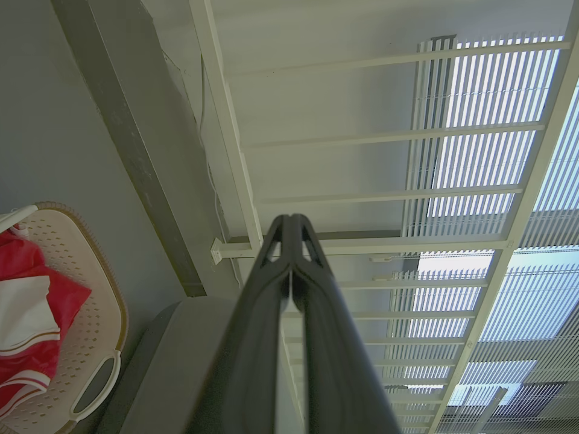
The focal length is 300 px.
* **pixel 377,150 camera range (cm):** 103.5
* **pixel 509,296 depth (from camera) (cm):** 132.8
* **lens-to-pixel 418,237 distance (cm):** 105.9
